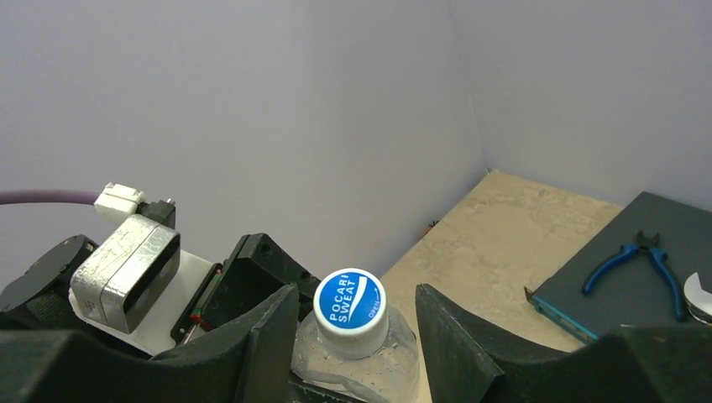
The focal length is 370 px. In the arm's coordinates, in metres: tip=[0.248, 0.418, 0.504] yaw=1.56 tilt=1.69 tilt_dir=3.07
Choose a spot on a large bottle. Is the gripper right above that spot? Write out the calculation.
Large bottle: pixel (354, 357)
Going straight down, the gripper lands at: (356, 295)
Error right in the image ≈ -0.011 m
Error up in the image ≈ -0.012 m
Image right, in the arm's axes = (cos(yaw), sin(yaw)) = (cos(1.56), sin(1.56)) = (0.011, 1.000)
Image up, in the arm's axes = (-sin(yaw), cos(yaw)) = (-1.000, 0.011)
Move = error right · image right + error up · image up = -0.011 · (0.011, 1.000) + (-0.012) · (-1.000, 0.011) = (0.012, -0.011) m
New position = tip + move = (0.248, 0.418) + (0.012, -0.011) = (0.260, 0.407) m
Length of the move = √(0.012² + (-0.011)²) = 0.016 m
Lined up (within 0.02 m)? 0.016 < 0.02, so yes
